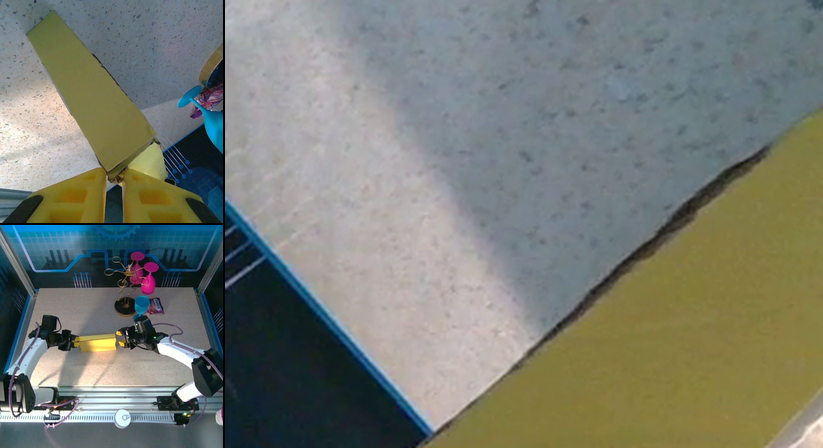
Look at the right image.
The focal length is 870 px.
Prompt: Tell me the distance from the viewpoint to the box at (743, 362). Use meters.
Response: roughly 0.115 m

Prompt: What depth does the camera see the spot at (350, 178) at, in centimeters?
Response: roughly 44.4 cm

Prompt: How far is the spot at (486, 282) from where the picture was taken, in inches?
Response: roughly 15.5 in

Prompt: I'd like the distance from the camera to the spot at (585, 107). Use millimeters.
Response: roughly 259 mm

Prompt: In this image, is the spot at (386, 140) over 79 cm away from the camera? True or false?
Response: false

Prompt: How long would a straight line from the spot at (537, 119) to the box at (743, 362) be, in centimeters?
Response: roughly 17.7 cm

